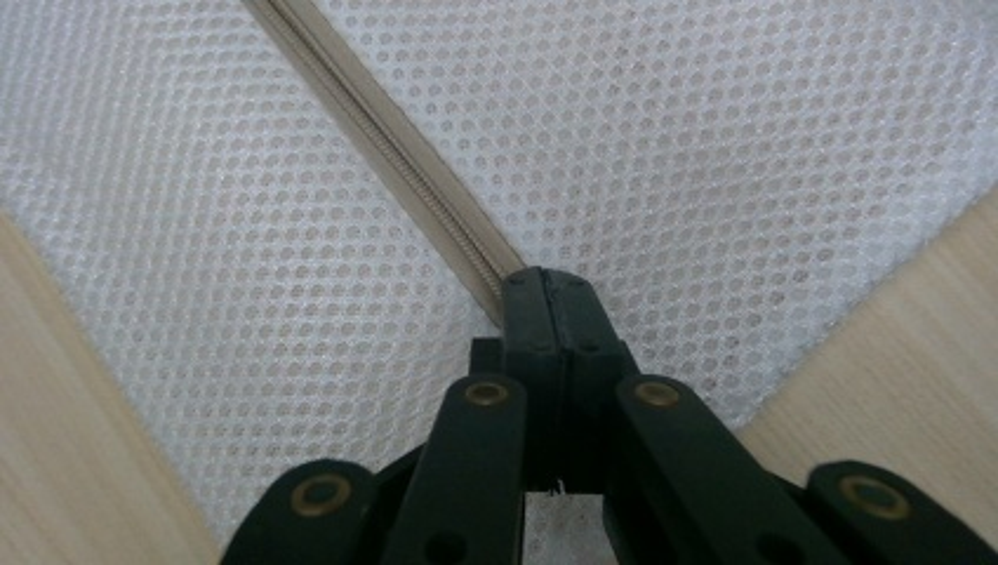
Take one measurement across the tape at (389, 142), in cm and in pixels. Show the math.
Actual span ≈ 1.3 cm
Edges: (370, 162), (414, 127)
Apparent span = sqrt((414 - 370)^2 + (162 - 127)^2) = 56 px
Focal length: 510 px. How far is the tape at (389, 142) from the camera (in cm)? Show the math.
Depth = focal length * actual span / apparent span = 510 * 1.3 / 56 = 11.8 cm
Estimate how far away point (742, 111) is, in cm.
11.7
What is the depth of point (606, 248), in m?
0.118
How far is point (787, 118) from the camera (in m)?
0.116
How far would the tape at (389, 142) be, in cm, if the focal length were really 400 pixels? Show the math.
Depth = focal length * actual span / apparent span = 400 * 1.3 / 56 = 9.3 cm
